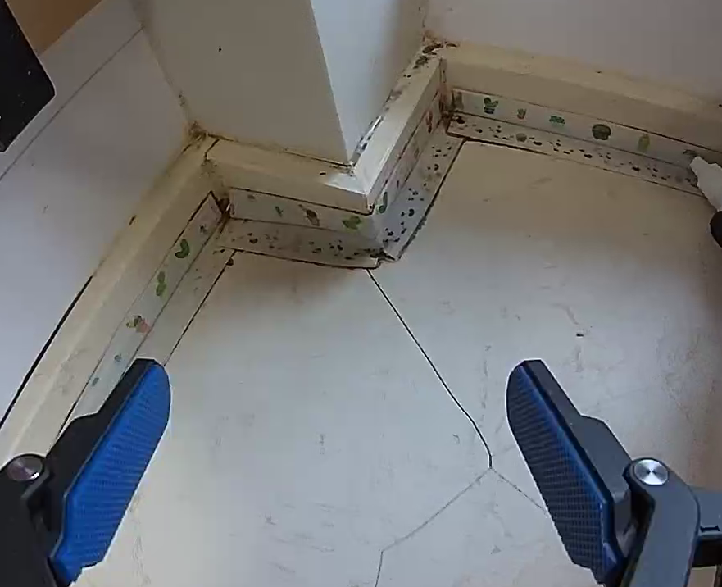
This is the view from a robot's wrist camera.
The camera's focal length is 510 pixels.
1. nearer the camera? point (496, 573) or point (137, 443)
point (137, 443)
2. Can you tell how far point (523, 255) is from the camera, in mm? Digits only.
229
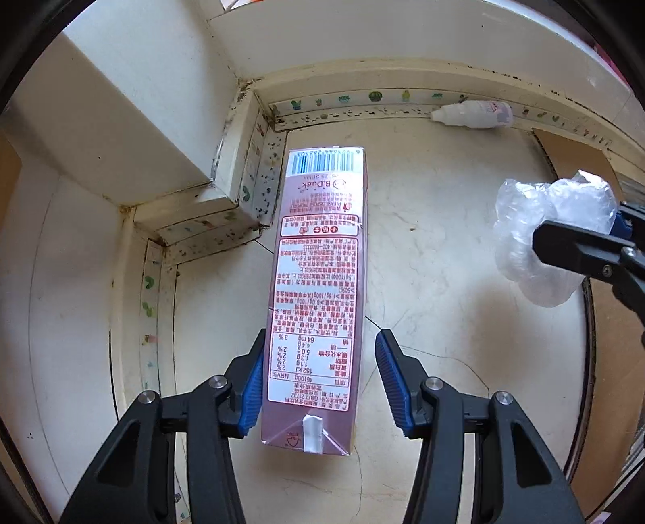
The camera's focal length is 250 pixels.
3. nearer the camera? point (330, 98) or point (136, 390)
point (136, 390)
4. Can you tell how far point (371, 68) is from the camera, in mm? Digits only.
136
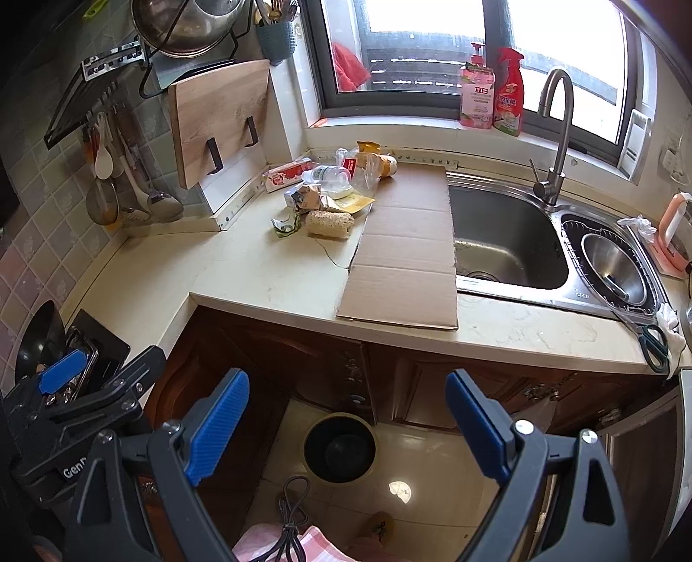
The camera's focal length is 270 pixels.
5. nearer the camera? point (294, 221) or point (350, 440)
point (294, 221)
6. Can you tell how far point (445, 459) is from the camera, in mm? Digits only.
799
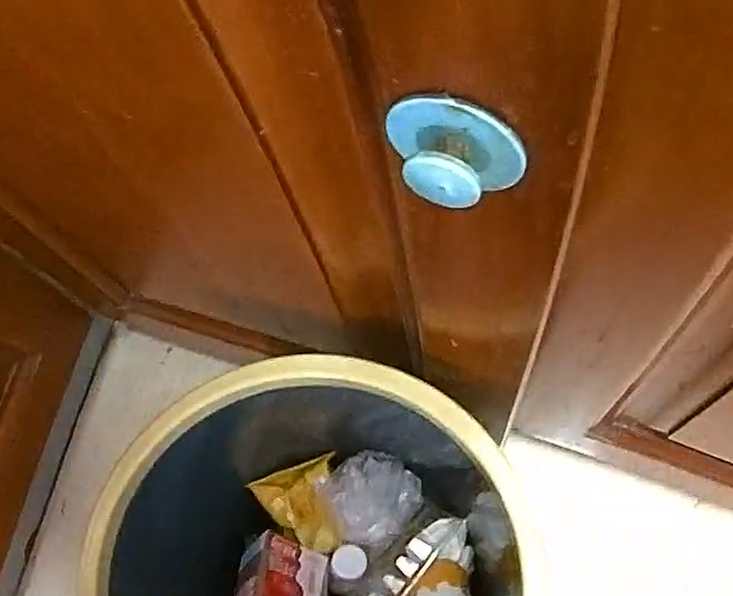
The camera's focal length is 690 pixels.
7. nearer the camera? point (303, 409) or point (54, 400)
point (303, 409)
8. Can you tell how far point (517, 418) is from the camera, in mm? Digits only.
440
